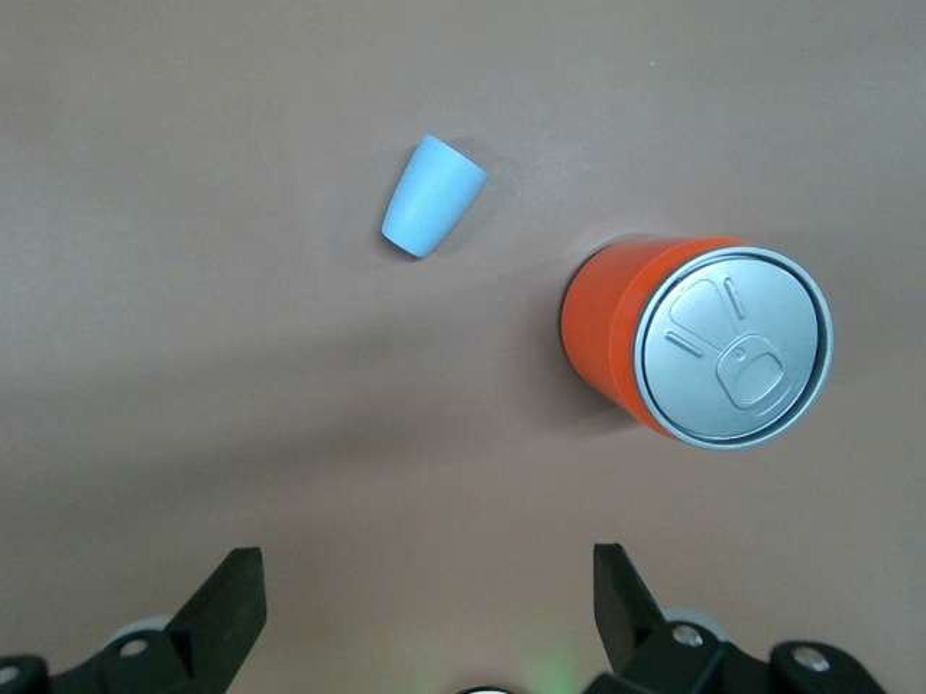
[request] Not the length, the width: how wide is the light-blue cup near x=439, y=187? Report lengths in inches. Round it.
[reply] 3 in.
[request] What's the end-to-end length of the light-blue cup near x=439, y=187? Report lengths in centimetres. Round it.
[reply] 11 cm.
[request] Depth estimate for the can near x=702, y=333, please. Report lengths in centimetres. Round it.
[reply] 44 cm.
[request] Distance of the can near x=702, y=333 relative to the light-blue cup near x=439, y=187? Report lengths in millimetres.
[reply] 280 mm.
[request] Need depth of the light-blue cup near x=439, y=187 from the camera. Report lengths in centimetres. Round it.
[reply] 55 cm.
